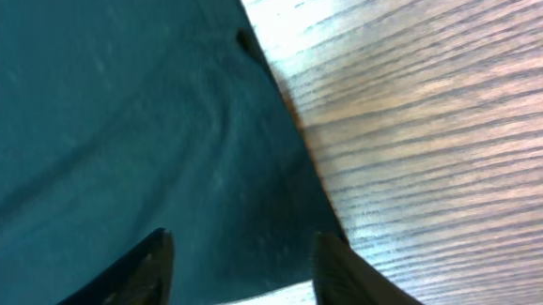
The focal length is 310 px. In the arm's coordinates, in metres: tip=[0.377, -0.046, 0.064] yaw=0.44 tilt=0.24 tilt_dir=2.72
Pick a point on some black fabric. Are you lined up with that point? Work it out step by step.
Black fabric: pixel (121, 135)
Where the gripper would land: (262, 167)
Offset right in the image ~ -0.082 m
Offset up in the image ~ 0.013 m
Image right, in the arm's axes = (cos(yaw), sin(yaw)) = (cos(0.44), sin(0.44)) = (0.905, 0.426)
Image up, in the arm's axes = (-sin(yaw), cos(yaw)) = (-0.426, 0.905)
Move = offset right * image right + offset up * image up = -0.082 * (0.905, 0.426) + 0.013 * (-0.426, 0.905) = (-0.080, -0.023) m
New position = tip + move = (0.377, -0.046) + (-0.080, -0.023) = (0.297, -0.069) m
Length of the move = sqrt((-0.080)**2 + (-0.023)**2) = 0.083 m
Lined up (within 0.02 m)? 0.083 >= 0.02, so no
